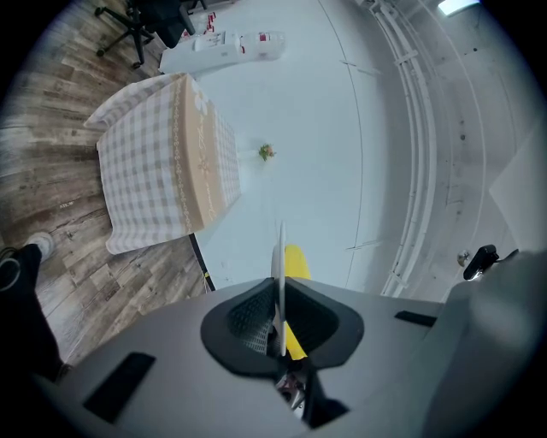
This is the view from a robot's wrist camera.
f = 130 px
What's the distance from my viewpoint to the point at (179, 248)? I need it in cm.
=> 110 cm from the camera.
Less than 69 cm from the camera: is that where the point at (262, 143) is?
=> No
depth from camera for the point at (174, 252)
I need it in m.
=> Maybe 1.02 m.
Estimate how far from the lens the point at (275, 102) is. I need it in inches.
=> About 40 in from the camera.
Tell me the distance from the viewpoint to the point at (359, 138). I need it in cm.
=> It's 113 cm away.
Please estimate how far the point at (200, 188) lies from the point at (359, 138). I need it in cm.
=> I get 156 cm.
